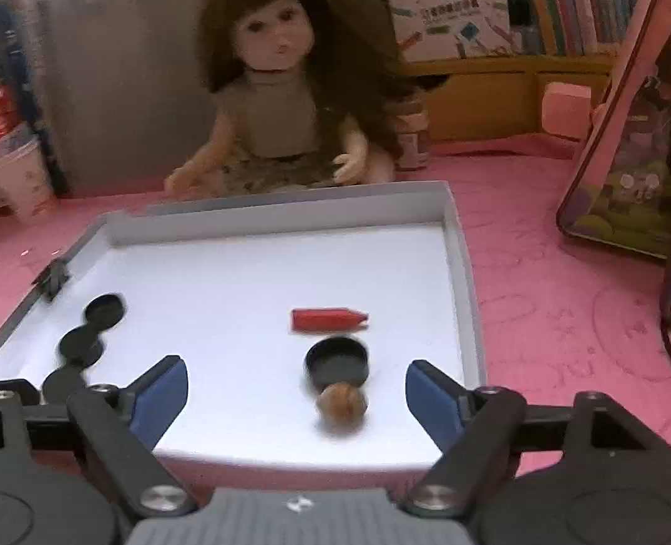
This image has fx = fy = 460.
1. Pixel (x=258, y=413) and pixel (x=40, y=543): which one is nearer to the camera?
pixel (x=40, y=543)
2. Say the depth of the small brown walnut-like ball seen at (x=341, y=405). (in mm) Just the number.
213
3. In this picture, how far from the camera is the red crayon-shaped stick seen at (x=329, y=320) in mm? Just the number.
271
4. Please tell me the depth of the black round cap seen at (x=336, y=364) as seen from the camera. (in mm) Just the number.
242
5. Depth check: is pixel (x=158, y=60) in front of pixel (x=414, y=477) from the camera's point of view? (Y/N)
N
